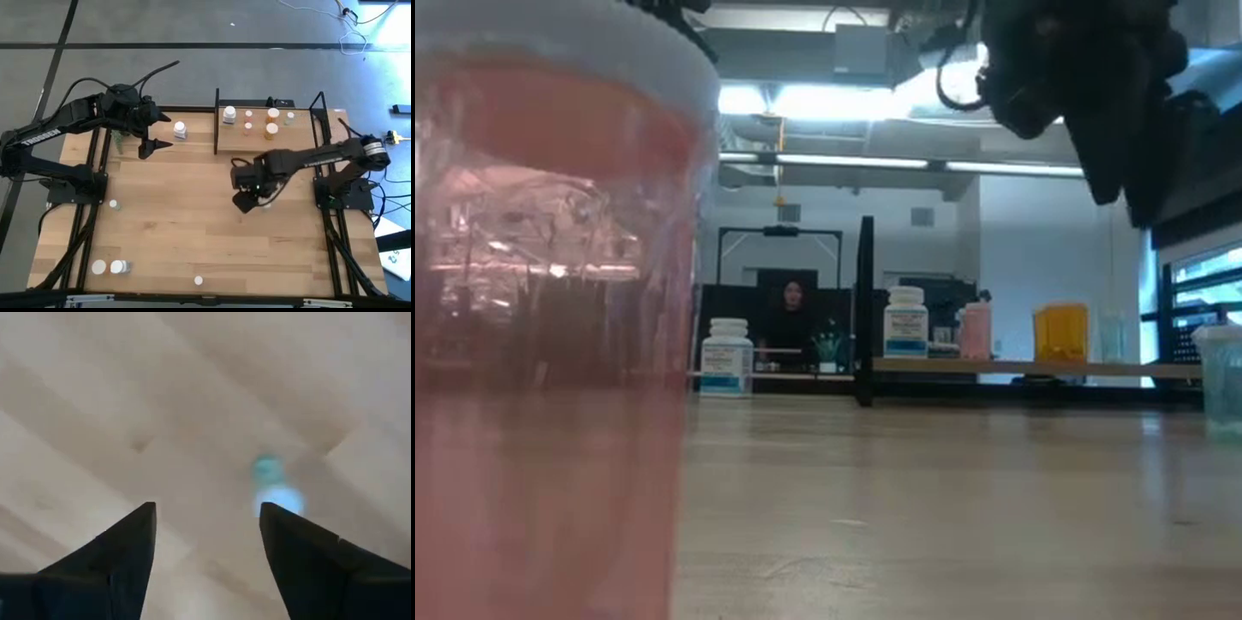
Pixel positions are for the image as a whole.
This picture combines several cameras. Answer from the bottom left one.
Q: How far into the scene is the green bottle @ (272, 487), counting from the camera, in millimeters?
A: 241 millimeters
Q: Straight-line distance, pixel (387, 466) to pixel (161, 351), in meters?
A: 0.196 meters
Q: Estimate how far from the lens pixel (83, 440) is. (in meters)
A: 0.239 meters
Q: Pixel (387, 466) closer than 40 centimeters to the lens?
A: yes
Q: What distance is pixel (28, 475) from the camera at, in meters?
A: 0.259 meters
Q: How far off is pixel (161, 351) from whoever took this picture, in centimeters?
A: 20.3 centimeters
